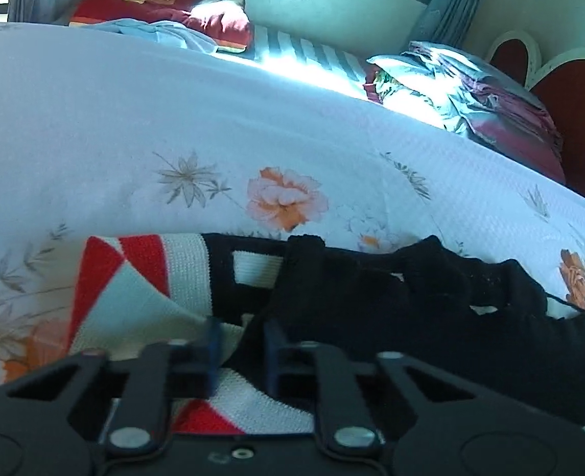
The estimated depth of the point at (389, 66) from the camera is 46.8 in.
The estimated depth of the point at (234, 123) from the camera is 11.5 in.
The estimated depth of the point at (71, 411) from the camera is 2.4 in.
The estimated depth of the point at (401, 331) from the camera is 7.8 in.
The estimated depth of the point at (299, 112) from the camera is 13.4 in.
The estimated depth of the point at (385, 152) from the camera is 13.6 in.
